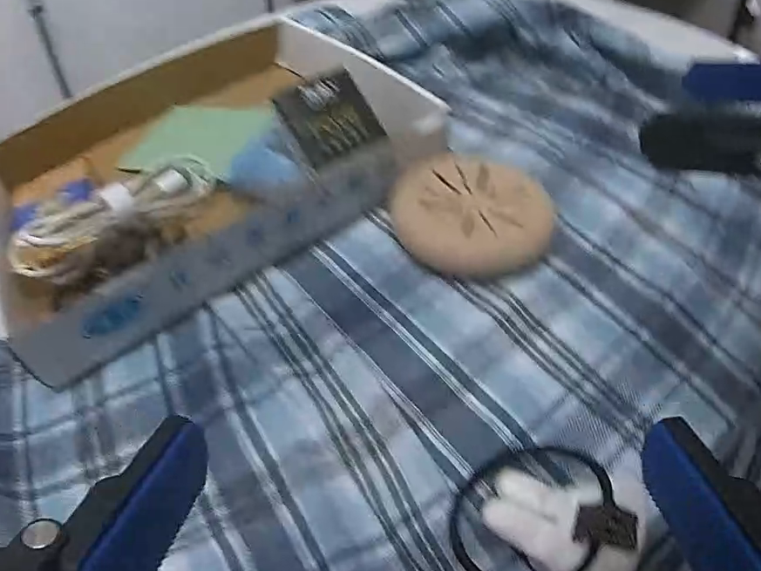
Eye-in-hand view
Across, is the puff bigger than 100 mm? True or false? false
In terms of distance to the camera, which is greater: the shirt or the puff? puff
